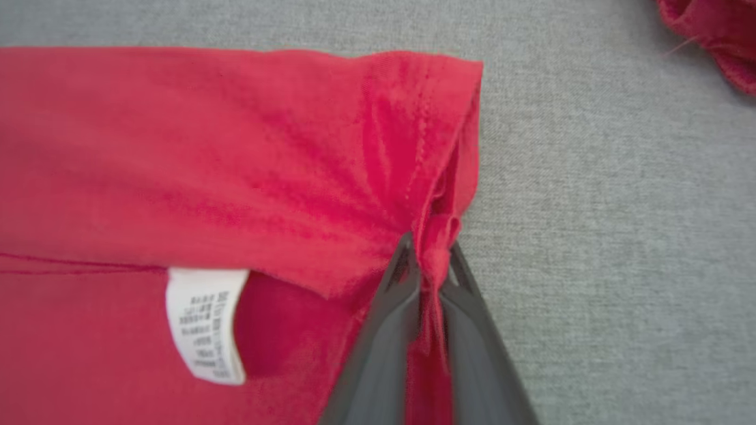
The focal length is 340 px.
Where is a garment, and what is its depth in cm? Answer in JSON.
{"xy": [174, 156], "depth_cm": 10.9}
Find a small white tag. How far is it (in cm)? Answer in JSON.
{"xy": [205, 291], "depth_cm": 9.2}
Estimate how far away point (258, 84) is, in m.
0.116
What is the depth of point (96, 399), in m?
0.087
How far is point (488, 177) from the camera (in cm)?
11.8
